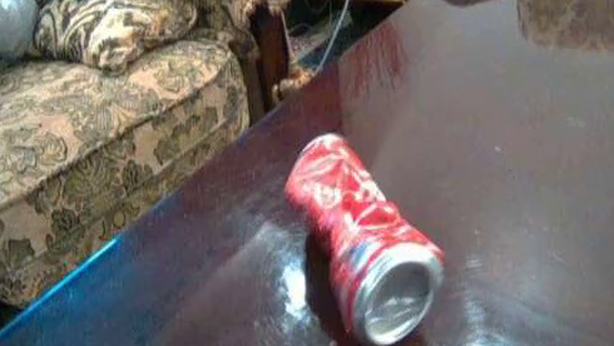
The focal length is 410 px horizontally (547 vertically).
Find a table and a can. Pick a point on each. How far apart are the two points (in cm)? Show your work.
Table: pixel (525, 117), depth: about 41.7 cm
Can: pixel (361, 243), depth: about 23.3 cm
Offset across the image: about 20.6 cm
Depth offset = 41.7 - 23.3 = 18.4 cm
Distance = sqrt(offset across the image^2 + depth offset^2) = sqrt(20.6^2 + 18.4^2) = 27.6 cm
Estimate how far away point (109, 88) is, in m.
0.759
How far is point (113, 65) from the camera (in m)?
0.790
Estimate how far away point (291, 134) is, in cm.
44.9
